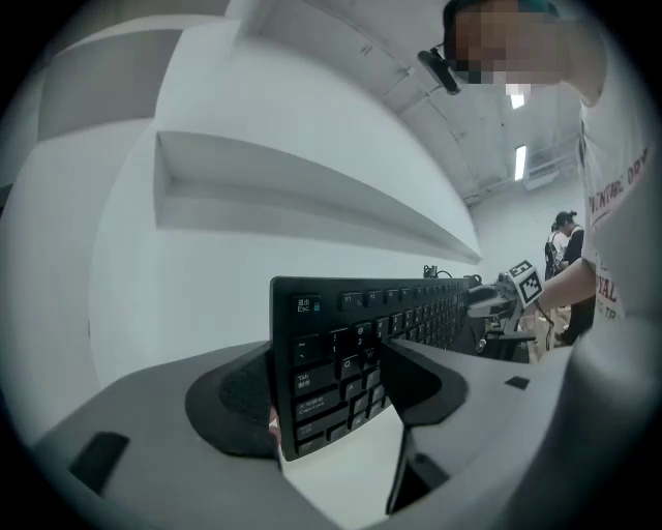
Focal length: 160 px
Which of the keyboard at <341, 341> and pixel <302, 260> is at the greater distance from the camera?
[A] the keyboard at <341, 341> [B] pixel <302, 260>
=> [B]
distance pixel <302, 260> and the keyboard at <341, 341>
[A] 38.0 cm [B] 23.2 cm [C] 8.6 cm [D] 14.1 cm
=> [A]
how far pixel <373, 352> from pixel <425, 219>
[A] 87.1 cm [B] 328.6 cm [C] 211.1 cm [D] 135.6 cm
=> [A]
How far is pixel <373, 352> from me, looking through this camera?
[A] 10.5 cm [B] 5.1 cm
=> [A]
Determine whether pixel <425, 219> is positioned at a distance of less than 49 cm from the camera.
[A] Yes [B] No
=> [B]
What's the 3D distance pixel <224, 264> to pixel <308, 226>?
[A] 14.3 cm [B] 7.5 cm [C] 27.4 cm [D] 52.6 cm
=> [C]
